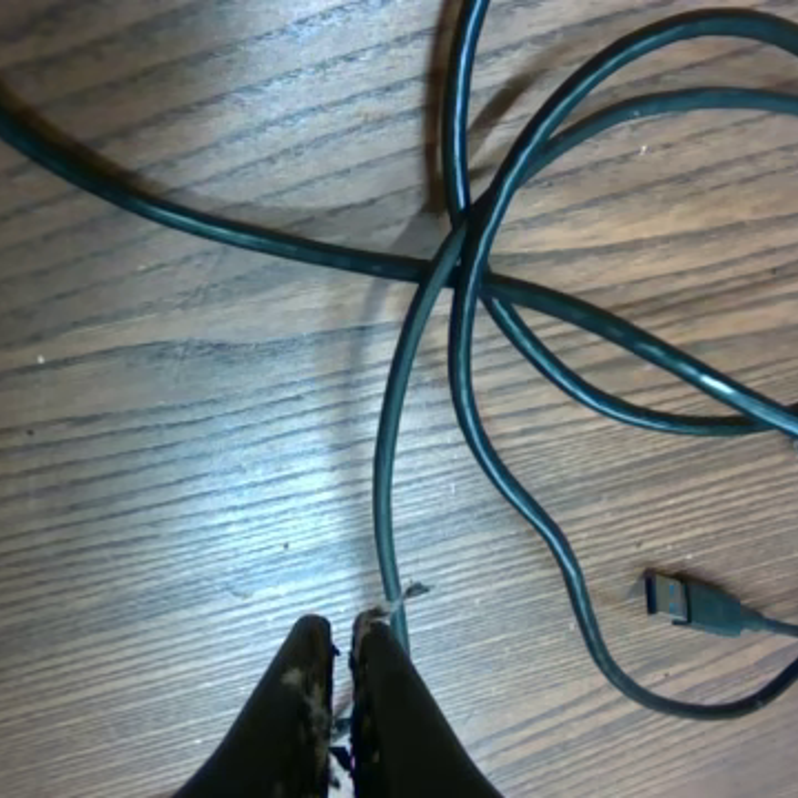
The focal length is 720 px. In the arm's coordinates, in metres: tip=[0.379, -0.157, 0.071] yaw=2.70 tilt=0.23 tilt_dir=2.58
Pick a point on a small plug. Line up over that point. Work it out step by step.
Small plug: pixel (697, 606)
Spot straight below the gripper: (271, 390)
Error right in the picture ≈ 0.132 m
Error up in the picture ≈ -0.089 m
Picture right, in the arm's axes = (cos(yaw), sin(yaw)) = (cos(2.70), sin(2.70)) = (-0.904, 0.427)
Picture up, in the arm's axes = (-sin(yaw), cos(yaw)) = (-0.427, -0.904)
Move = error right × picture right + error up × picture up = 0.132 × (-0.904, 0.427) + (-0.089) × (-0.427, -0.904) = (-0.081, 0.137) m
New position = tip + move = (0.379, -0.157) + (-0.081, 0.137) = (0.298, -0.020) m
Distance to move = √((-0.081)² + 0.137²) = 0.159 m
Lined up to begin with (within 0.02 m)? 0.159 ≥ 0.02, so no
